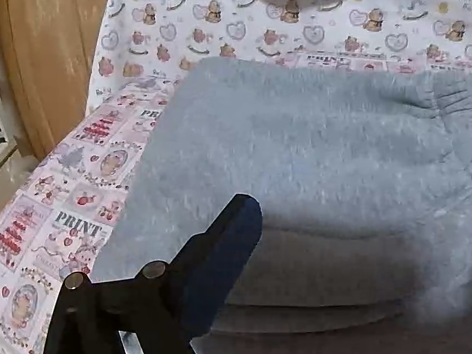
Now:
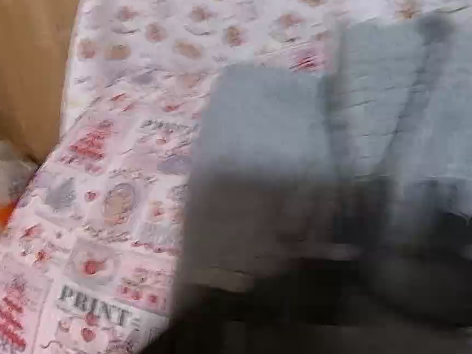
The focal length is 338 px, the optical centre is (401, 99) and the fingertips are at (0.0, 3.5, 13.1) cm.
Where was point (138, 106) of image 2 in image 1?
[140, 101]
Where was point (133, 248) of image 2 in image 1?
[116, 189]
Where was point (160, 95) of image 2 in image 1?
[158, 94]
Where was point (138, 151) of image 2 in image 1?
[134, 130]
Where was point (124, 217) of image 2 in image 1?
[115, 171]
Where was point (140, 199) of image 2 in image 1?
[129, 159]
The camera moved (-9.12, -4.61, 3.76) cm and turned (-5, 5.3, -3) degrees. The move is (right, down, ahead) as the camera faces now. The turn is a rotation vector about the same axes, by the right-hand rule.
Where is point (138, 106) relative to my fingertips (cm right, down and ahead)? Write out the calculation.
In image 1: (140, 101)
Lens distortion: too large to triangulate
Depth by eye ≈ 24.1 cm
Right of the camera ≈ -24.2 cm
Down from the camera ≈ 0.6 cm
From the fingertips = (right, down, depth) − fingertips = (-24.2, 0.6, 24.1) − (0.0, 3.5, 13.1) = (-24.2, -2.9, 11.0) cm
Between the fingers? no
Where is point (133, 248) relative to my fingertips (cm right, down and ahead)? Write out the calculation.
In image 1: (116, 189)
Lens distortion: too large to triangulate
Depth by eye ≈ 14.1 cm
Right of the camera ≈ -16.2 cm
Down from the camera ≈ 9.0 cm
From the fingertips = (right, down, depth) − fingertips = (-16.2, 9.0, 14.1) − (0.0, 3.5, 13.1) = (-16.2, 5.5, 1.0) cm
Between the fingers? no
